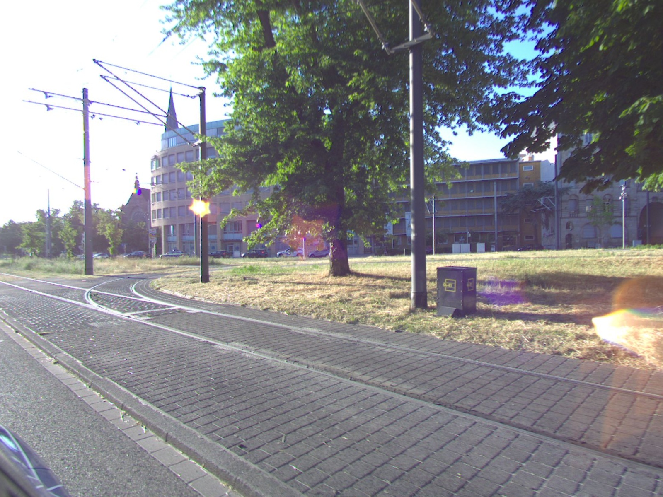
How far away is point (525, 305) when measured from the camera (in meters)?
7.75

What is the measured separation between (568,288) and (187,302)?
979 cm

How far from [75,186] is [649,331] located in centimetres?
2886

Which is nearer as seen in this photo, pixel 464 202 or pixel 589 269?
pixel 589 269

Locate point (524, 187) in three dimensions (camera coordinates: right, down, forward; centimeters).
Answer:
(3494, -1075, 7335)

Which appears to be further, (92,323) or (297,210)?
(297,210)

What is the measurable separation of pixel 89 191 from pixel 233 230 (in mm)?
53537

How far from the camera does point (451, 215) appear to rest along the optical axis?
77.4m

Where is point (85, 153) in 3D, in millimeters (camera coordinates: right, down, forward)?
(-15092, -5677, 26077)

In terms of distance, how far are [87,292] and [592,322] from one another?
644 inches

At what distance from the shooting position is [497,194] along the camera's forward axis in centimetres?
7426

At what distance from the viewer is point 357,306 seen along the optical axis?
896 cm

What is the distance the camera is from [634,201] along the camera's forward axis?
219ft

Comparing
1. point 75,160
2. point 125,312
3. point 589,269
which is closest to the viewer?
point 125,312

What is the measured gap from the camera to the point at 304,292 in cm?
1101

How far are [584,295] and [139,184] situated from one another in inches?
1023

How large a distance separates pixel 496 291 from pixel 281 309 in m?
4.91

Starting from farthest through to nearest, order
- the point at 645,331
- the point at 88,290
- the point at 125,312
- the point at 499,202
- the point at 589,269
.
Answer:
1. the point at 499,202
2. the point at 88,290
3. the point at 589,269
4. the point at 125,312
5. the point at 645,331

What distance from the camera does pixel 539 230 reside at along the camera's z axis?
7237 cm

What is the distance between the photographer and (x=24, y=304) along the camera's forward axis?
1223cm

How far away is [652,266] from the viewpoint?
41.6ft

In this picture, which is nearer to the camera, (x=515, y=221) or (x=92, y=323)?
(x=92, y=323)

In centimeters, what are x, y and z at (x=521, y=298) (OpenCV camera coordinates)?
(404, 104, 861)
